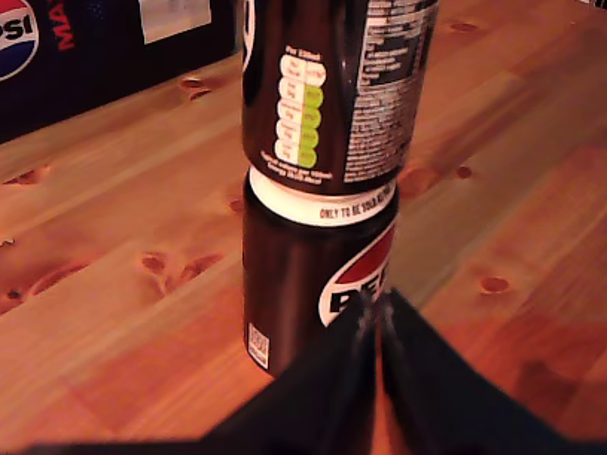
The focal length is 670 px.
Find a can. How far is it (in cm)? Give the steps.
Position in the image: (316, 252)
Endpoints: (244, 270), (382, 284)
Apparent span = sqrt((382 - 244)**2 + (284 - 270)**2) = 139 px
Real span ~ 5.8 cm
Distance = focal length * real span / apparent span = 670 * 5.8 / 139 = 28.0 cm
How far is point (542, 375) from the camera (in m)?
0.33
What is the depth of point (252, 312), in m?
0.30
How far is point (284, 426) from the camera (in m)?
0.07
